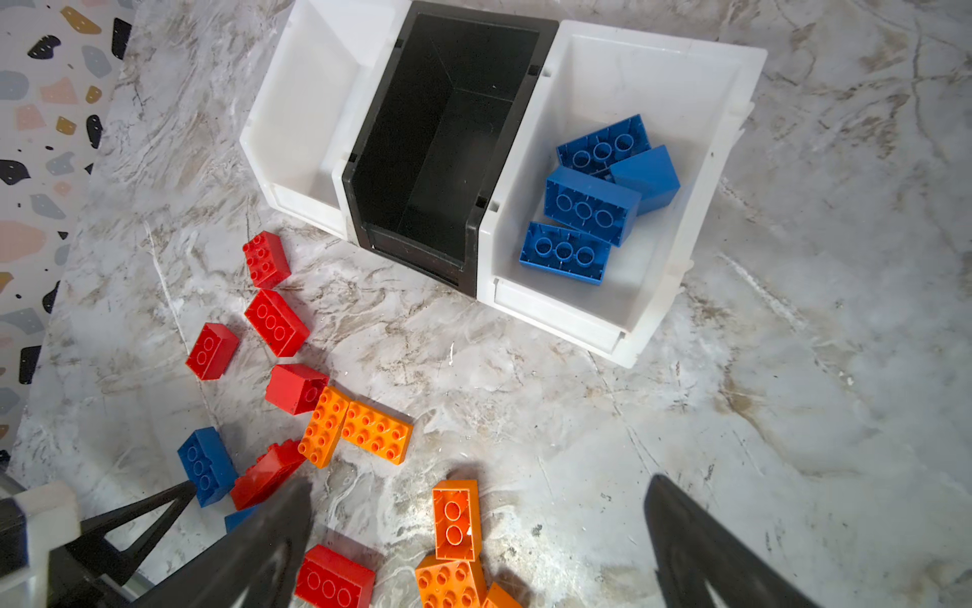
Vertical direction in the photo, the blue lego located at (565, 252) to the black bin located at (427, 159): up.
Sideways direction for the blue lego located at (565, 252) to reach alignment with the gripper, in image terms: left.
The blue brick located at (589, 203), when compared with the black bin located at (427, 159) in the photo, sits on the right.
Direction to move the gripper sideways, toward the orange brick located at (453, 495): left.
